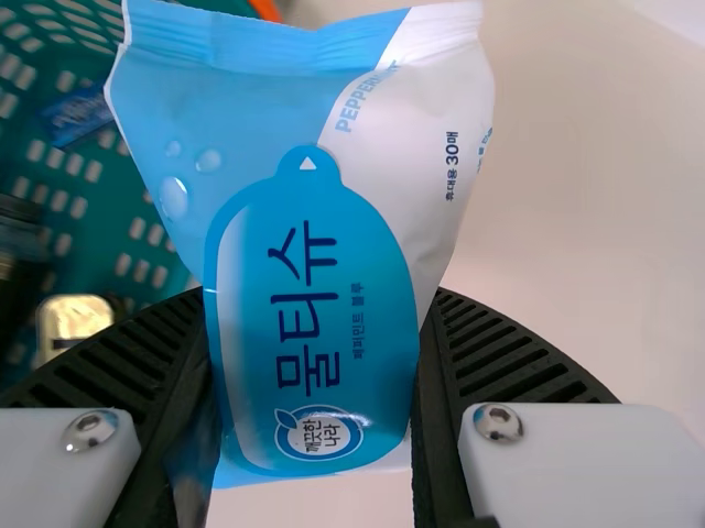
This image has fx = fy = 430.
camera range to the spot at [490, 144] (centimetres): 32.8
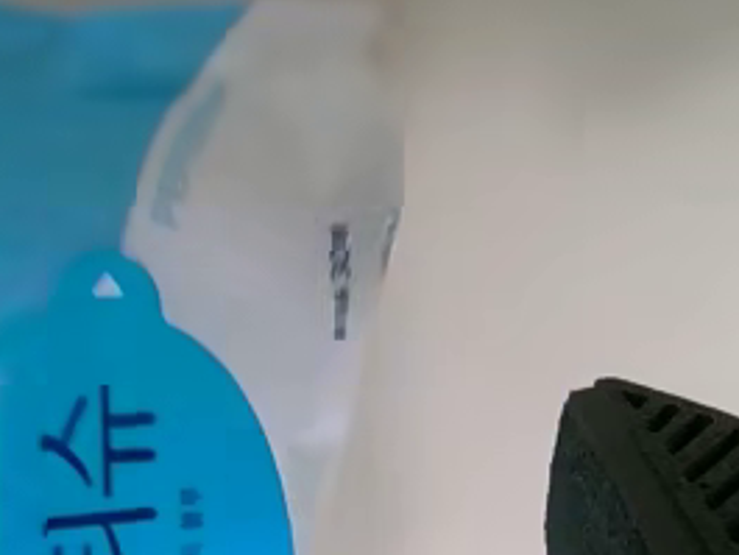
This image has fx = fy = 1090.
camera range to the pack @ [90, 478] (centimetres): 11.4
